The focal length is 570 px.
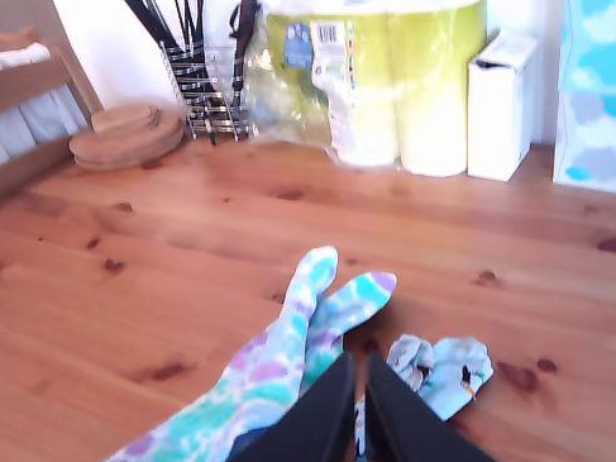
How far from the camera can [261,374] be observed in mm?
460

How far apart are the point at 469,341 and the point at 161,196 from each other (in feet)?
1.72

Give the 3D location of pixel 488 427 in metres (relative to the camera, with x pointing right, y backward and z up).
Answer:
(0.136, -0.419, -0.148)

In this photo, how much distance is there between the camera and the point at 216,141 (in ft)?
3.24

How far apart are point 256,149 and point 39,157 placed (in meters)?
0.36

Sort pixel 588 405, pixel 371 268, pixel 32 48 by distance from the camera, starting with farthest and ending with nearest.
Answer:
pixel 32 48 > pixel 371 268 > pixel 588 405

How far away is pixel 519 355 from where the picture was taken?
471 millimetres

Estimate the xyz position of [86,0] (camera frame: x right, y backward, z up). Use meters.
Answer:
(-0.388, -1.061, 0.405)

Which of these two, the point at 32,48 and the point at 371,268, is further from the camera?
the point at 32,48

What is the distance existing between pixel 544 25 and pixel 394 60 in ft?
0.61

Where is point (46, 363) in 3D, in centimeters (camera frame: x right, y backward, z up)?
(-25.4, -57.7, -13.0)

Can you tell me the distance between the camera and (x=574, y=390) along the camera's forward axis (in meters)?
0.43

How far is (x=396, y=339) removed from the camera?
0.51 metres

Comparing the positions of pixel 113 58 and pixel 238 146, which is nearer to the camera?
pixel 238 146

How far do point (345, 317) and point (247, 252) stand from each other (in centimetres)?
20.7

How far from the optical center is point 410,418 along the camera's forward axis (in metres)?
0.10

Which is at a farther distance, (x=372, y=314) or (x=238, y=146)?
(x=238, y=146)

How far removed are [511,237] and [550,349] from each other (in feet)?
0.56

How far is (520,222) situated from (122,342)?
44.5 centimetres

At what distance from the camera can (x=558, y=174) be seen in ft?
2.24

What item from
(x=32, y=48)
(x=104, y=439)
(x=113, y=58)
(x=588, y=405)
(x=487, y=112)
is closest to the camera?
(x=588, y=405)

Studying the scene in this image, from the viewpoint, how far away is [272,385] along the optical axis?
45.1cm

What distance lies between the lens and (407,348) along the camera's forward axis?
0.45 m
